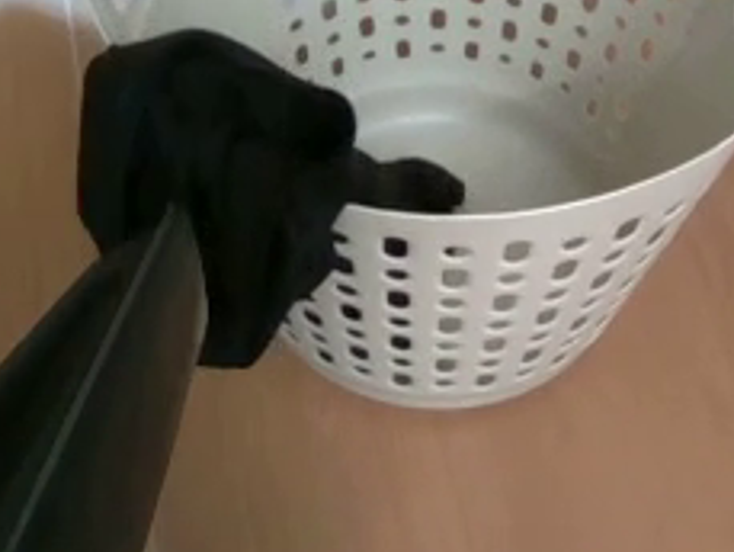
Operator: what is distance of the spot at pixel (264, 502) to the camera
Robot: Roughly 0.827 m from the viewpoint.
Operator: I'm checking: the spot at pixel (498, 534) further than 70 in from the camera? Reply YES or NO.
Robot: NO
